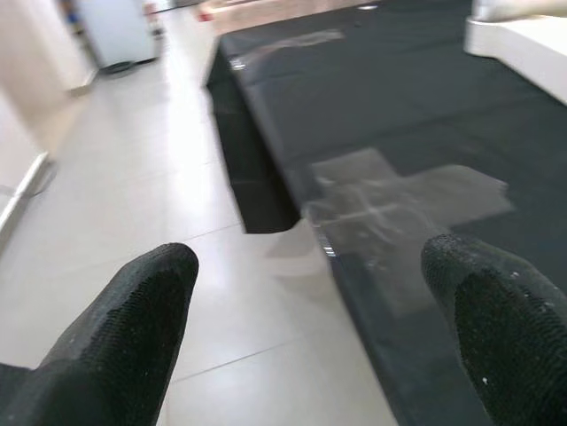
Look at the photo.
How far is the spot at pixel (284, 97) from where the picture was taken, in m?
It's about 0.376 meters away.
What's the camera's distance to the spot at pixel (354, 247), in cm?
20.6 centimeters from the camera.
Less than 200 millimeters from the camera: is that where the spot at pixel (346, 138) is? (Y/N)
N.
